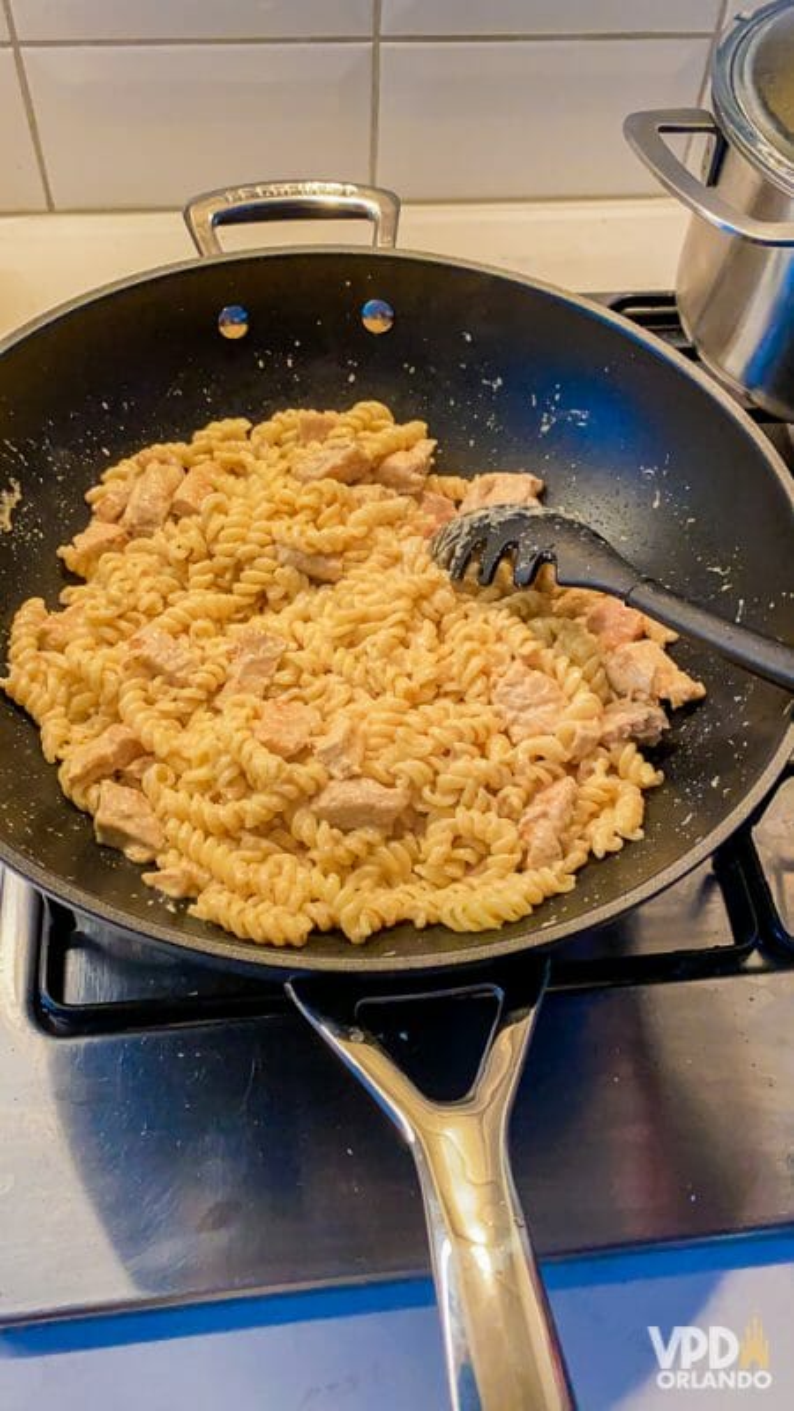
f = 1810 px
longest side of the pot handle located at column 290, row 209: 9 centimetres
camera-to-chicken piece located at column 650, row 674 distance: 70 centimetres
approx. length of the chicken piece located at column 650, row 674: 4 centimetres
the pot handle located at column 290, row 209 camera range: 76 centimetres
